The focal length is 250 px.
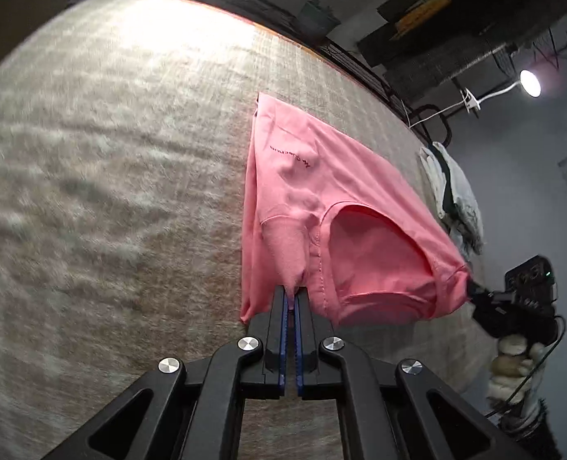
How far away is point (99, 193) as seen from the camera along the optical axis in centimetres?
13.5

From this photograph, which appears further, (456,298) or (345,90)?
(345,90)

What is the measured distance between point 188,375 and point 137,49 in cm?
30.3

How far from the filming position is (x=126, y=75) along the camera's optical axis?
6.78 inches

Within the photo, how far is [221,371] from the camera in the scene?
0.211ft

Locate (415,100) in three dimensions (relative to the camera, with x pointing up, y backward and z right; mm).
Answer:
(448, -698, 451)

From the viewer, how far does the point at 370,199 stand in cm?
22.8

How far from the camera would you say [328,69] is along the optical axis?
413 millimetres

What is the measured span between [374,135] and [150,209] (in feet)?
1.235

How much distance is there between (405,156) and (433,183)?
98 mm

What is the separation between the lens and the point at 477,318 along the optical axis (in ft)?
0.870

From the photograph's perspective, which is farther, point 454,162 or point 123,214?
point 454,162

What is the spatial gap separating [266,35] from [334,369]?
472mm

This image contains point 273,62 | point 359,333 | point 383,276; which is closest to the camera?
point 383,276

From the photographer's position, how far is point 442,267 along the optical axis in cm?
20.2

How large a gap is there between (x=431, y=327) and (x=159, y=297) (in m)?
0.344

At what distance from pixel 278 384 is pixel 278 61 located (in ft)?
1.294

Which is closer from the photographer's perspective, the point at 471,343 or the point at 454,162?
the point at 471,343

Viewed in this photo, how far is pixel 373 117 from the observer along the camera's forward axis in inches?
17.13

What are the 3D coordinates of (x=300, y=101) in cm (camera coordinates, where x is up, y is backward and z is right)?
(16.9, -30.2, 2.1)

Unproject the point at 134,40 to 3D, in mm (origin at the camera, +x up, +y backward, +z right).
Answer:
(218, -189, -173)

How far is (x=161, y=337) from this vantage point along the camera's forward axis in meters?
0.131

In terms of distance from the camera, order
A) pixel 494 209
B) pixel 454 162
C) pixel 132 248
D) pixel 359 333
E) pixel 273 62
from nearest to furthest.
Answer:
pixel 132 248 → pixel 359 333 → pixel 273 62 → pixel 454 162 → pixel 494 209
